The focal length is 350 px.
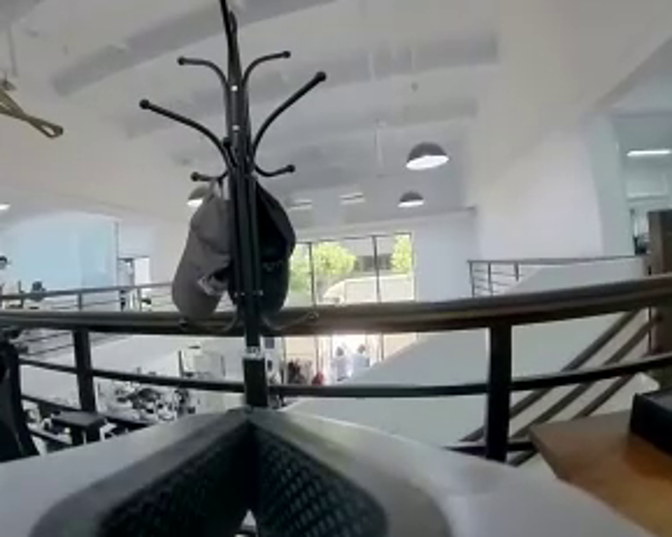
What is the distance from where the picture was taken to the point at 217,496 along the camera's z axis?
8.4cm

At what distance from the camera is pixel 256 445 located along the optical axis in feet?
0.319

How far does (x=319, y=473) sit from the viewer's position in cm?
8.1

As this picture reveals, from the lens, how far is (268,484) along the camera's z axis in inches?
3.75

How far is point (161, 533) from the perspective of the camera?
6.5 cm

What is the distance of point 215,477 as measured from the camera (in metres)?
0.083

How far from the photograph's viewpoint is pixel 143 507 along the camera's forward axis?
60 mm

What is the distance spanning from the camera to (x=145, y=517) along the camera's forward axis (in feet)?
0.199
